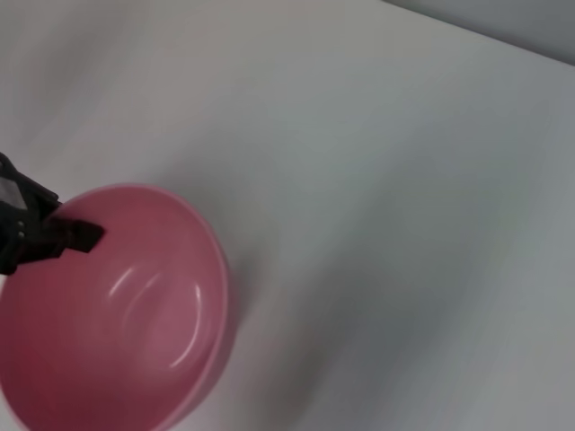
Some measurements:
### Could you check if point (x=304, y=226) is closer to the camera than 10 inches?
no

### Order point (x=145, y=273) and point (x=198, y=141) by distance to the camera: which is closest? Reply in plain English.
It looks like point (x=145, y=273) is nearer.

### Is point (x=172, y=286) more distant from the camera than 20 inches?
no

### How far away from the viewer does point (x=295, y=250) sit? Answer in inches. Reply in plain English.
Depth: 14.8 inches.

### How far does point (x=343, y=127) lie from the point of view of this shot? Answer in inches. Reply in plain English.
15.6 inches or so.

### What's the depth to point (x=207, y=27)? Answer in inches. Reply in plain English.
It's about 17.7 inches away.

